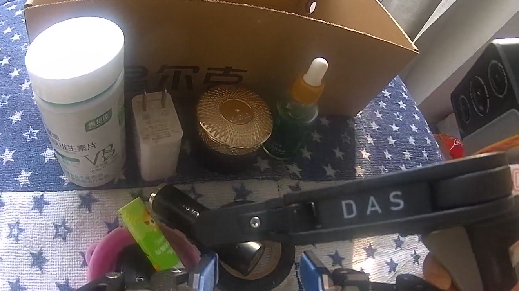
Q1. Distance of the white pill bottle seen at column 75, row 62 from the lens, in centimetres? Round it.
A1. 11 cm

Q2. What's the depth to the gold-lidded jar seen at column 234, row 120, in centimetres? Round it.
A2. 21 cm

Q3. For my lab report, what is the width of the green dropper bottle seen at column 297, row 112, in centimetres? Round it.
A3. 3 cm

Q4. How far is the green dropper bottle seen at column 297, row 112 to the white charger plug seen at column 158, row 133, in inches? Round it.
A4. 4 in

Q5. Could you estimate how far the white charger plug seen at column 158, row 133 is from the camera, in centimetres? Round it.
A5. 18 cm

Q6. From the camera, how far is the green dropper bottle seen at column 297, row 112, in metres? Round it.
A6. 0.22 m

